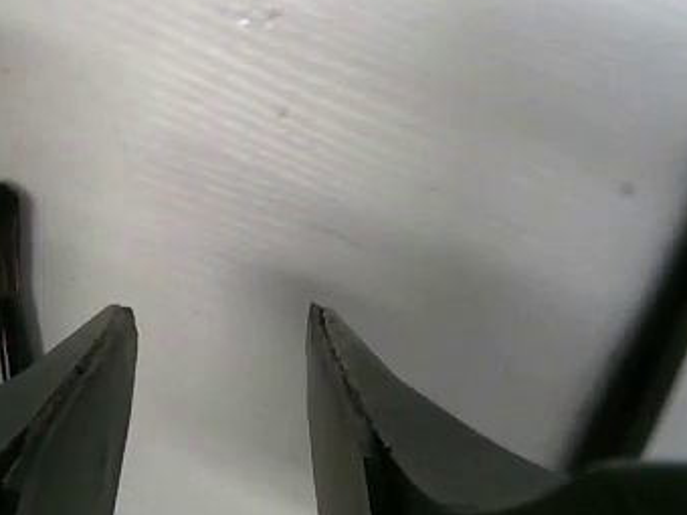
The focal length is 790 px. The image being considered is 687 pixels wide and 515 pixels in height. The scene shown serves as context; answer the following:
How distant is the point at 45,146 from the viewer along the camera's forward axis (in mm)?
209

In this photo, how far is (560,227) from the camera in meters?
0.193

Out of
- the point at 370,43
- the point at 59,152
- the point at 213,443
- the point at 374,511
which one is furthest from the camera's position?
the point at 213,443

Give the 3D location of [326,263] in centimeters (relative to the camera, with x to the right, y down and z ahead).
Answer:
(-0.5, 0.2, 20.7)

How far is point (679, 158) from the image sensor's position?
18.3cm

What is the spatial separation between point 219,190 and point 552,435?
0.352 ft

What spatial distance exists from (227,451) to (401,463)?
16.4 cm

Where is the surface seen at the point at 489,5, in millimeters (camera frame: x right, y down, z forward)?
(32, -56, 178)

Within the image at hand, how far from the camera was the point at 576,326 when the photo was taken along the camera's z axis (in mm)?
201

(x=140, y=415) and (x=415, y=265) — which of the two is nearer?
(x=415, y=265)

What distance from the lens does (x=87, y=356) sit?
0.112 metres

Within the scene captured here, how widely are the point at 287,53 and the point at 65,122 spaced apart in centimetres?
6.4

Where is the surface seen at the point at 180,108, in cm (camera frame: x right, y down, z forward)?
(-4.2, -3.8, 19.8)

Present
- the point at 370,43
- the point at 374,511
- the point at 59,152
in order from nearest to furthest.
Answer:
the point at 374,511, the point at 370,43, the point at 59,152

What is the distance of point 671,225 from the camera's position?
0.189m

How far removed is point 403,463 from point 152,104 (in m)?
0.145

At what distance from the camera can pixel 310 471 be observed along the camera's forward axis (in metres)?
0.231

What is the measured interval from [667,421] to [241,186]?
121 millimetres

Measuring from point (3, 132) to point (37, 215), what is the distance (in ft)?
0.082

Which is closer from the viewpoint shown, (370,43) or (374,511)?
(374,511)

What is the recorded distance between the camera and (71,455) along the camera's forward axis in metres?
0.096

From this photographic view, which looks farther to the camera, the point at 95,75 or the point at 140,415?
the point at 140,415

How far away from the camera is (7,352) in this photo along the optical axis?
22.7 centimetres
